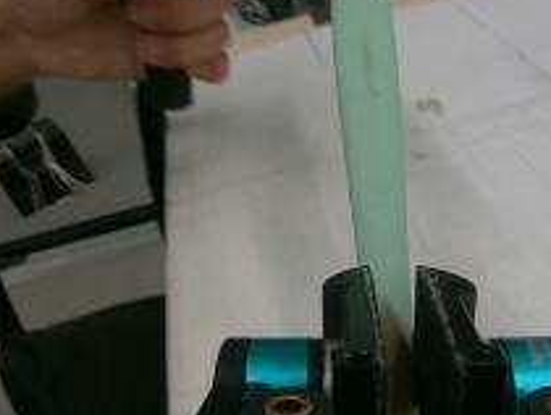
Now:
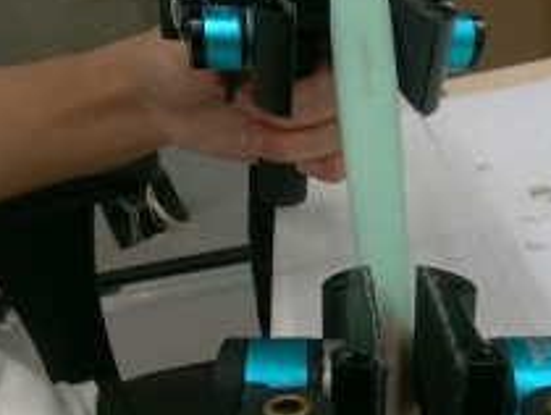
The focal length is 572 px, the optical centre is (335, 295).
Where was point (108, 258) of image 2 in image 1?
[9, 225]
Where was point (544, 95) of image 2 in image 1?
[430, 14]
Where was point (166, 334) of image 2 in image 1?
[82, 300]
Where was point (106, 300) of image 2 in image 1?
[12, 271]
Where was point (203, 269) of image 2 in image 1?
[114, 229]
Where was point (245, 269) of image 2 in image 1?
[155, 226]
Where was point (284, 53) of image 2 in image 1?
moved
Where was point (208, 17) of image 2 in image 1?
out of view
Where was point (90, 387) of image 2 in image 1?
out of view
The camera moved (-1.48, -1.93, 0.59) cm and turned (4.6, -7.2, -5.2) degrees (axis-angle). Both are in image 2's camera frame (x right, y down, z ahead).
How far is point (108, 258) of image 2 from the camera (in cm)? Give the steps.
Match in image 1: (9, 225)
Lens distortion: small
Corrected for the turn = (9, 225) rotated by (-4.6, 7.2, 5.2) degrees = (105, 250)
Parallax in y = 250 − 258 = -8 px, too small to triangulate
Depth ≈ 161.4 cm
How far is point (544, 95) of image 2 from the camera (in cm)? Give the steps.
Match in image 1: (430, 14)
Lens distortion: small
Corrected for the turn = (430, 14) rotated by (-4.6, 7.2, 5.2) degrees = (524, 74)
Parallax in y = 74 − 95 = -21 px
Pixels from centre = 74 − 295 = -221 px
Depth = (focal length × move down − pixels from centre × move ahead) / parallax = (572 × (-1.93) − (-221) × 0.59) / (-21) = (-1103.96 − (-130.39)) / (-21) = -973.57 / (-21) = 46.4 cm
